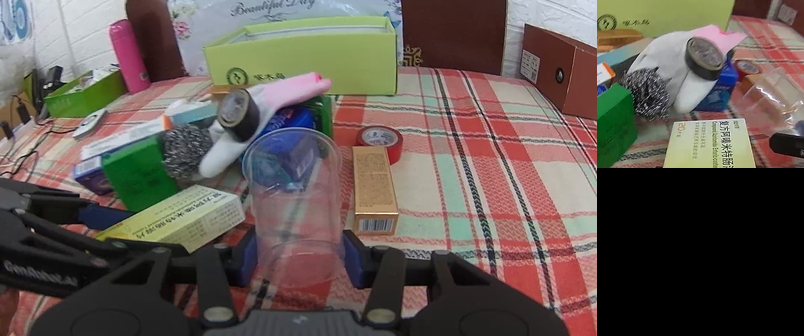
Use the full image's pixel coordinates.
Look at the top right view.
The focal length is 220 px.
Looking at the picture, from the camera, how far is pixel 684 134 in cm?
16.7

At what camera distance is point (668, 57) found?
0.25 metres

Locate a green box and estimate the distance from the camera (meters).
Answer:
(604, 133), 0.158 meters

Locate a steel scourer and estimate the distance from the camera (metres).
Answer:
[648, 92], 0.187 metres

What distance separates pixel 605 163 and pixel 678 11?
0.28 metres

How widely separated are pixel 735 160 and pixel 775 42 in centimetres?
40.6

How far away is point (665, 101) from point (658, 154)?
53mm

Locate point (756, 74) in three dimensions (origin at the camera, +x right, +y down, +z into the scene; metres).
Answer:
(0.081, -0.014, 0.309)

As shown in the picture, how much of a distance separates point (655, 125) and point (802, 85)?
276 mm

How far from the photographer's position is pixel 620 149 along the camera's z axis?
184mm

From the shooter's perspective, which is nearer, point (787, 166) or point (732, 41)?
point (787, 166)

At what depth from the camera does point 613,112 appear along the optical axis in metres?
0.16

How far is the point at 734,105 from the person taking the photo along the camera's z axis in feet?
0.91

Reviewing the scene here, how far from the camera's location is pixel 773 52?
44.1 centimetres

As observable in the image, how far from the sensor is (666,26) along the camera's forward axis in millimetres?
376

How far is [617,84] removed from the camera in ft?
0.59

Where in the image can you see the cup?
(779, 101)

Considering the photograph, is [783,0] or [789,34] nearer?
[789,34]

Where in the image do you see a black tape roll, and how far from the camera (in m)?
(705, 60), 0.208 m

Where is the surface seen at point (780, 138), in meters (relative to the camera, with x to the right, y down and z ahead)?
(0.068, 0.045, 0.170)

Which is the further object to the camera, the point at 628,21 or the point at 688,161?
the point at 628,21
